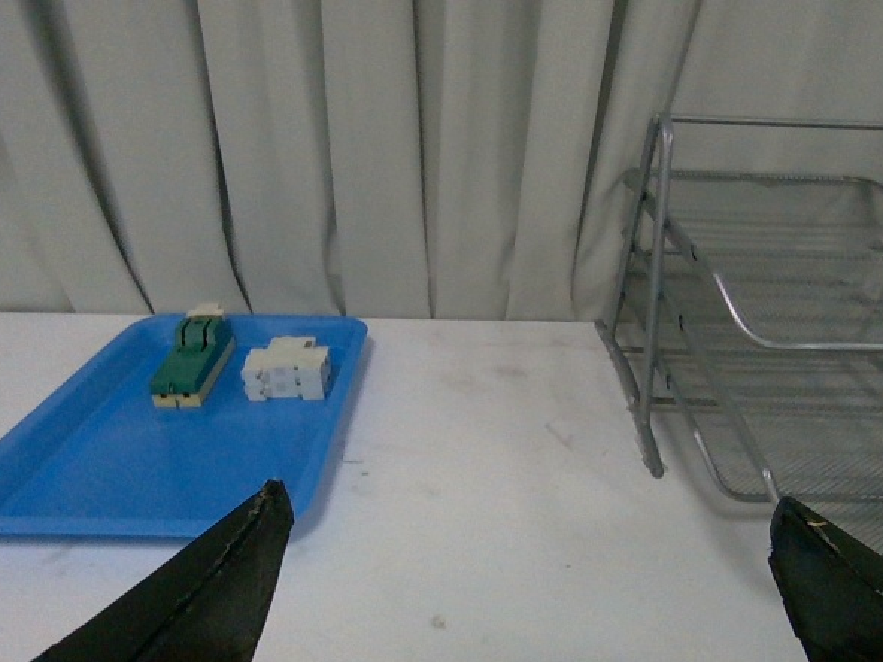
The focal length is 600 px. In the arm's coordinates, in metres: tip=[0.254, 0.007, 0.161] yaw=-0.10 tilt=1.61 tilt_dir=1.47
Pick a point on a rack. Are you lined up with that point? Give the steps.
Rack: at (661, 298)
Going straight down, the gripper lands: below the image
Error right in the image: about 0.164 m
Error up in the image: about 0.399 m
Image right, in the arm's axes = (cos(yaw), sin(yaw)) = (cos(-0.10), sin(-0.10)) = (0.995, -0.100)
Image up, in the arm's axes = (-sin(yaw), cos(yaw)) = (0.100, 0.995)
Move = error right * image right + error up * image up = 0.164 * (0.995, -0.100) + 0.399 * (0.100, 0.995) = (0.203, 0.381) m
Goal = tip + move = (0.254, 0.007) + (0.203, 0.381) = (0.457, 0.388) m
Distance to move = sqrt(0.203^2 + 0.381^2) = 0.432 m
Lined up (within 0.02 m)? 0.432 >= 0.02, so no
